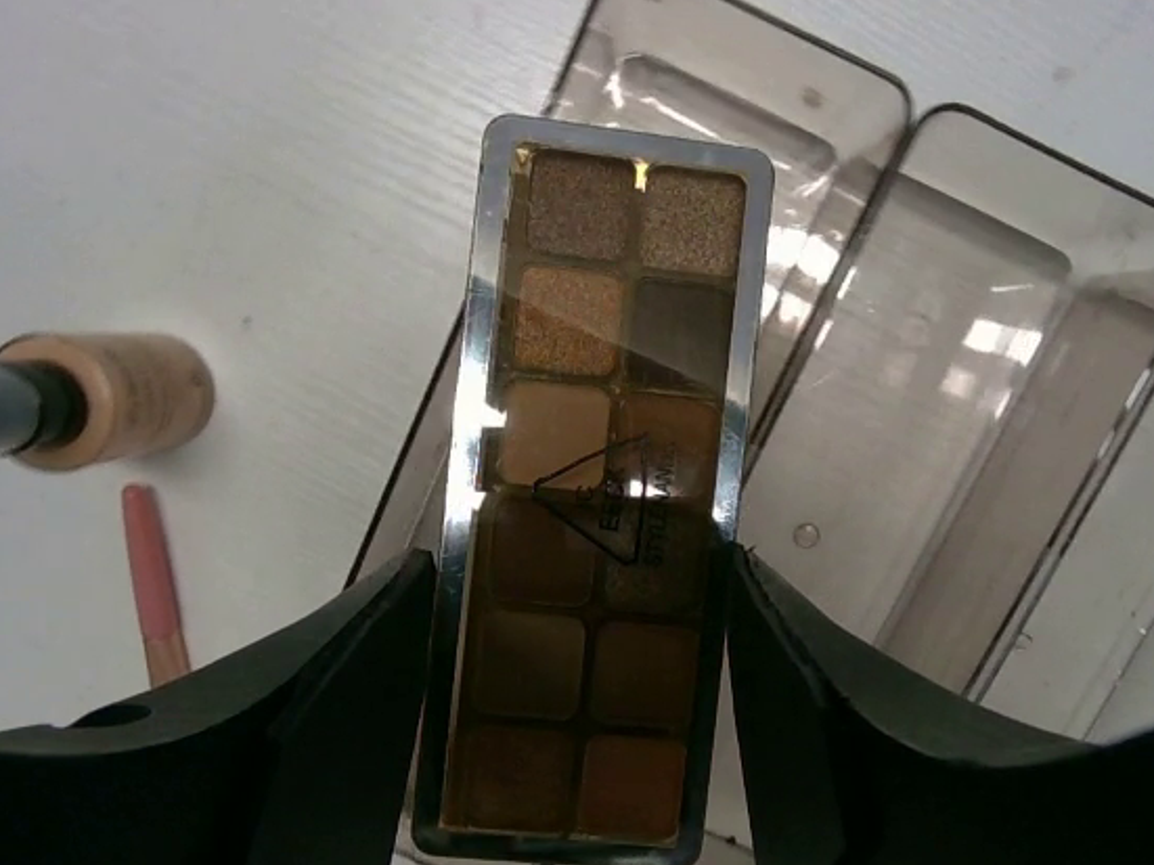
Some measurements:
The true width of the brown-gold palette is 50 mm.
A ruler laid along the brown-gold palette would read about 127 mm.
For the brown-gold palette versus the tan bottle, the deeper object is the tan bottle.
